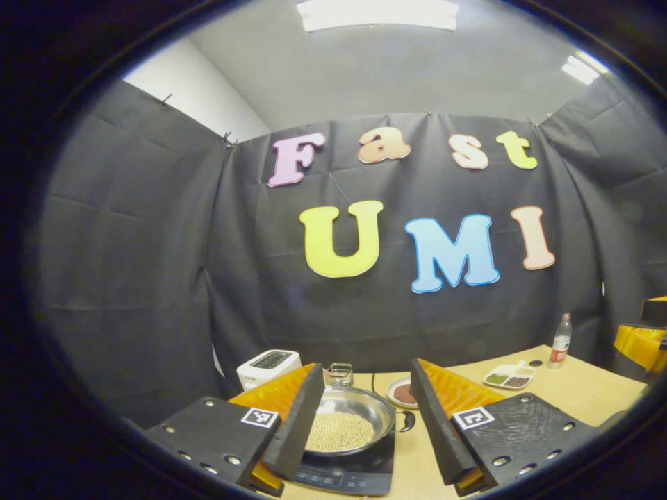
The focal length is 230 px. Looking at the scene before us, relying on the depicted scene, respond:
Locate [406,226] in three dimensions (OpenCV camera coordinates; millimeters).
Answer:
(291, -112, 857)

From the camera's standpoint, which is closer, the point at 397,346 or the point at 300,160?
the point at 397,346

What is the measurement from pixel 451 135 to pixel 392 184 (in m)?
0.506

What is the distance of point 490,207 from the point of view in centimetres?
78.0

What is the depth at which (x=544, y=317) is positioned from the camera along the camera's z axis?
2.069 ft

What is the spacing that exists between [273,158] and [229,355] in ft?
3.901

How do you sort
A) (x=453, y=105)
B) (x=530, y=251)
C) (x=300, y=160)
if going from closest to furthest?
1. (x=530, y=251)
2. (x=300, y=160)
3. (x=453, y=105)

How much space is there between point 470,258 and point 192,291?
48.44 inches

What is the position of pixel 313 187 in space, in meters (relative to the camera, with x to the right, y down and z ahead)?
(-0.100, -0.333, 1.004)

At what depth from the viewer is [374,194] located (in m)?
0.924

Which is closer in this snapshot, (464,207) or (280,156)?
(464,207)

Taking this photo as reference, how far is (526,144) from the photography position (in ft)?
2.497

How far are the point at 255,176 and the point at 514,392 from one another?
152.7 cm

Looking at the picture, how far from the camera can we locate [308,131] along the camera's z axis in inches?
44.80

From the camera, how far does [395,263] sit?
0.838m

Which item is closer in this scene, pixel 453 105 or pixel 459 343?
pixel 459 343

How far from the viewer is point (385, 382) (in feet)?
2.200

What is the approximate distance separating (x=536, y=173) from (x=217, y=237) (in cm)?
171.3

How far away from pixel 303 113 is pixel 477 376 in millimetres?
2945

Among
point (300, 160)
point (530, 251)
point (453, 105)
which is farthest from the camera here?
point (453, 105)

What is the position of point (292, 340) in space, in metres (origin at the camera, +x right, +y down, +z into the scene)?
(-0.193, 0.443, 0.886)

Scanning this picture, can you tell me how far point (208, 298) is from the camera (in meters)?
0.945

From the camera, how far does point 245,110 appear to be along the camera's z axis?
1809 mm
